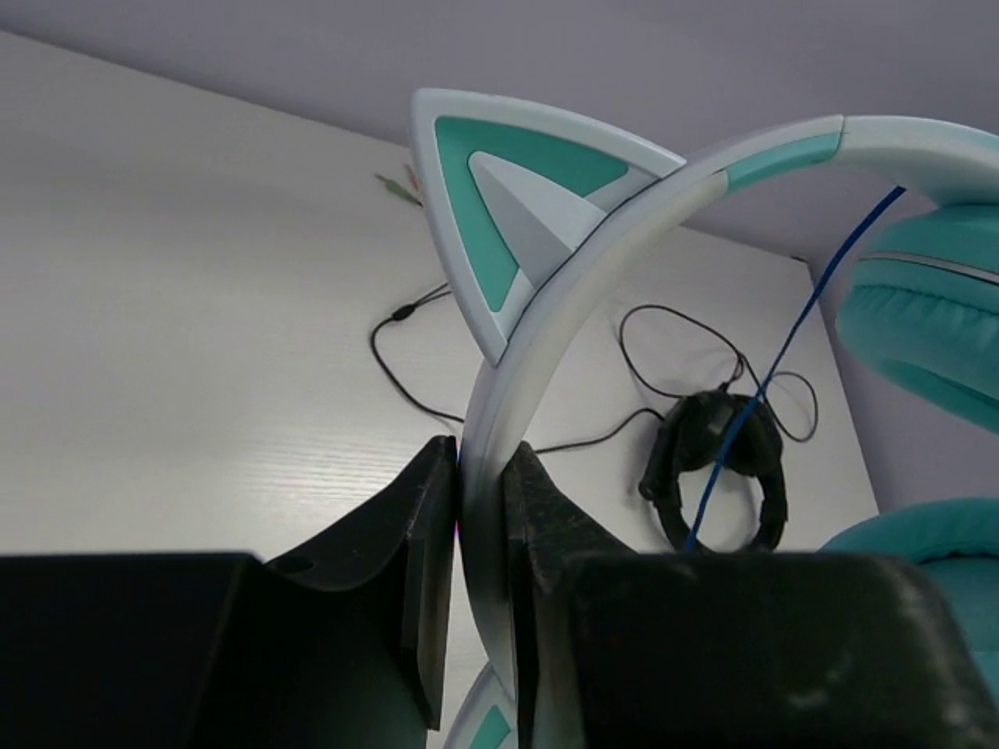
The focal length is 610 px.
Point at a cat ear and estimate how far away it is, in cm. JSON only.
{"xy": [522, 178], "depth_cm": 11.2}
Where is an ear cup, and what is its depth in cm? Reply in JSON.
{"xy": [917, 319], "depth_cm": 12.8}
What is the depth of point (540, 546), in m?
0.08
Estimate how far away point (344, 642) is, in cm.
5.0
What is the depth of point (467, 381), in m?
0.55
